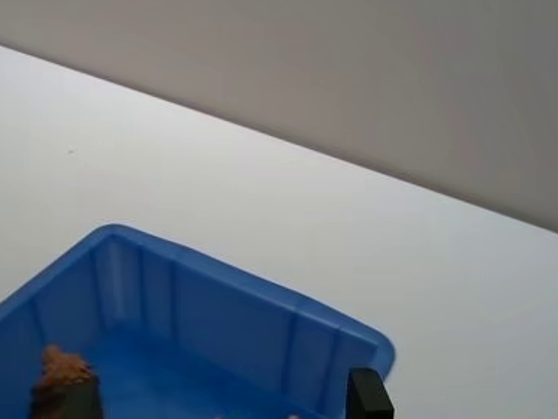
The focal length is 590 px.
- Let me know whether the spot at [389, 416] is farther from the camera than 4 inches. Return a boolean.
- True
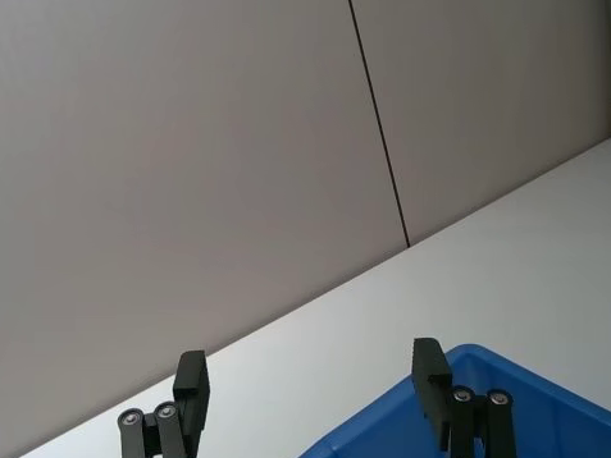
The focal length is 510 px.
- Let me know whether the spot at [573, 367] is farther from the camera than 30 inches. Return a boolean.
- False
